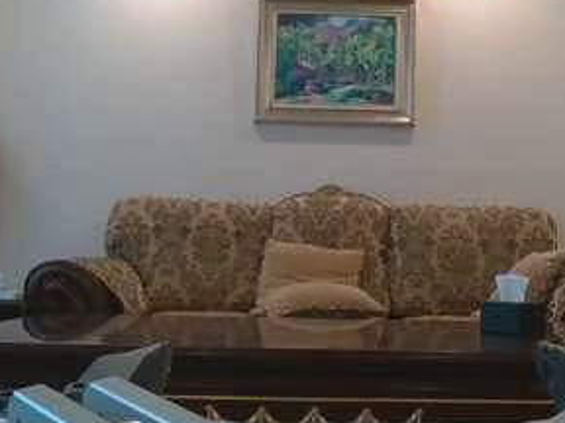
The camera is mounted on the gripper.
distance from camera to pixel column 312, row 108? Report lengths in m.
3.90 m

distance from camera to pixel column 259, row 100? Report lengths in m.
3.91 m

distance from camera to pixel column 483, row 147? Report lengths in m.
3.85 m

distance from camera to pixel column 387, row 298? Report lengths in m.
3.48 m

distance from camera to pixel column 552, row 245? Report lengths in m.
3.47 m

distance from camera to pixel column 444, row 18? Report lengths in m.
3.90 m

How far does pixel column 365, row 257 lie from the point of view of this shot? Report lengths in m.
3.52 m

